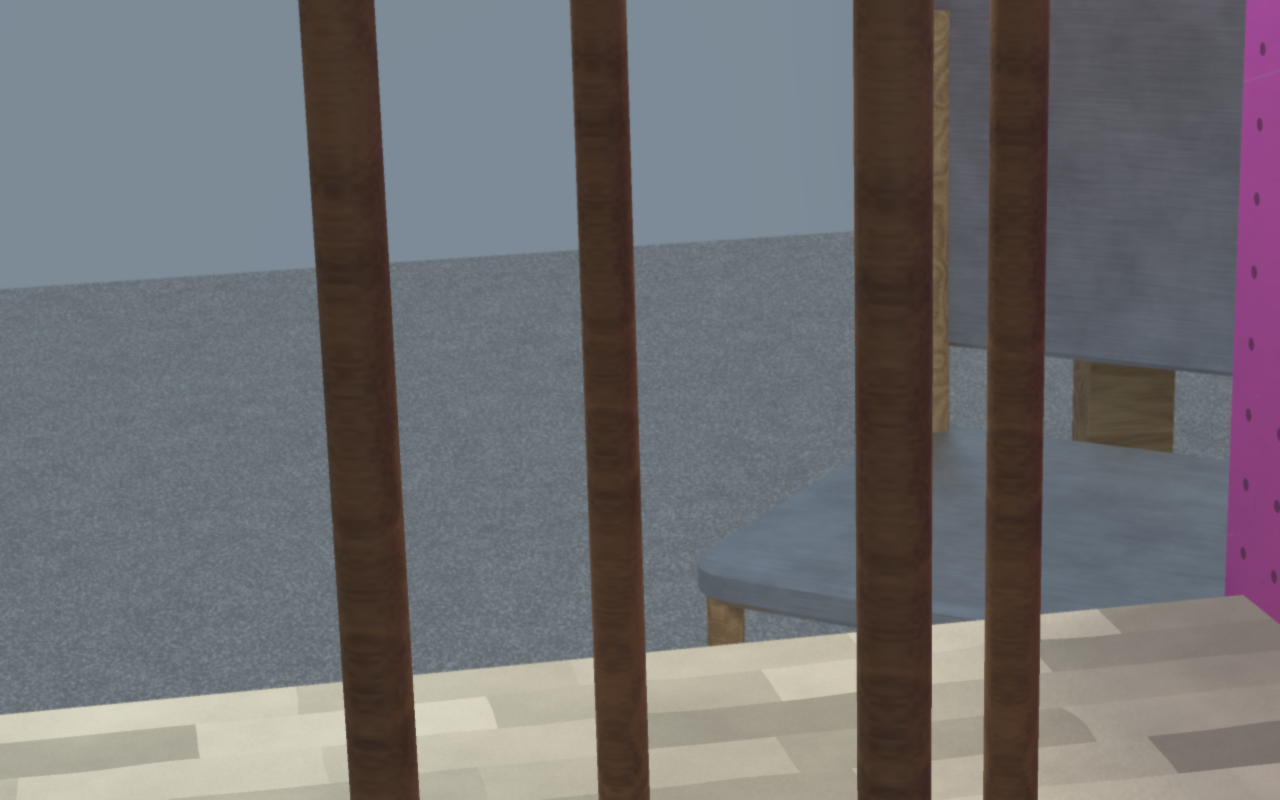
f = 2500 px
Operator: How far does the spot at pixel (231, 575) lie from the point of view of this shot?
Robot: 322.5 cm.
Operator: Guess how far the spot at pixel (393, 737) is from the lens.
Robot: 32.8 cm.
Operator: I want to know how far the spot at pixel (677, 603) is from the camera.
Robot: 307.8 cm.
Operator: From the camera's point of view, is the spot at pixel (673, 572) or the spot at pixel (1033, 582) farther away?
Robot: The spot at pixel (673, 572).
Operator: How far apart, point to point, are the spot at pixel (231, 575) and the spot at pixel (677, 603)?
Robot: 59.3 cm.
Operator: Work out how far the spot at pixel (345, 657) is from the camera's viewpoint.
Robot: 32.6 cm.
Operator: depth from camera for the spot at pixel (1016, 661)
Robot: 41.6 cm.
